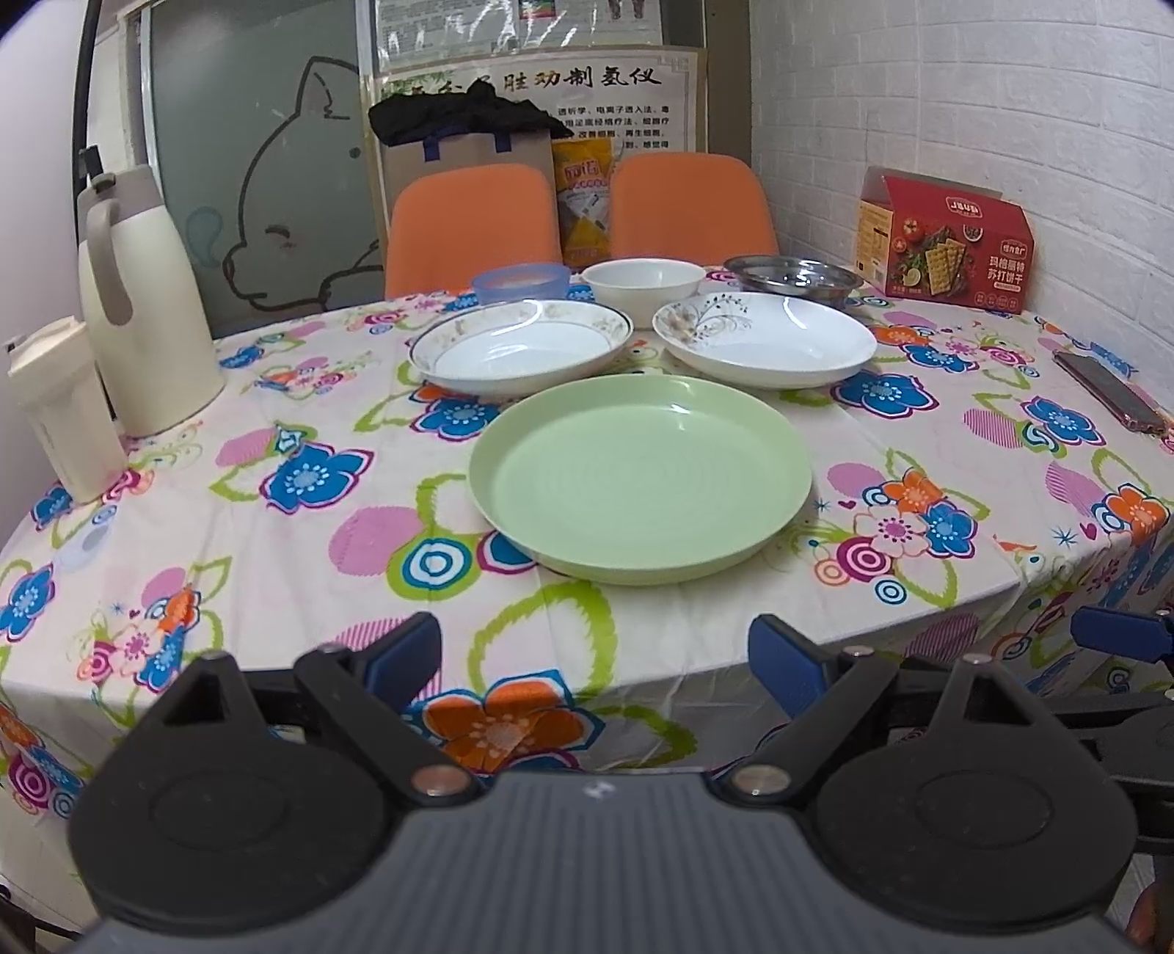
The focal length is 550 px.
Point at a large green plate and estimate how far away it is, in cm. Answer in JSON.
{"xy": [621, 478], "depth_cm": 30.0}
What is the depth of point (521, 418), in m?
0.331
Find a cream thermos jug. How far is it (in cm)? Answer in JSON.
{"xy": [156, 385], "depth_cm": 37.4}
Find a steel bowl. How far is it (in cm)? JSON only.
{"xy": [825, 289], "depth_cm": 45.6}
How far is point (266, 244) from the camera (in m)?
1.334
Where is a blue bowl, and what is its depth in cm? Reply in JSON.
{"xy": [556, 276], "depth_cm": 53.3}
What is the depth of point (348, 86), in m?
1.109
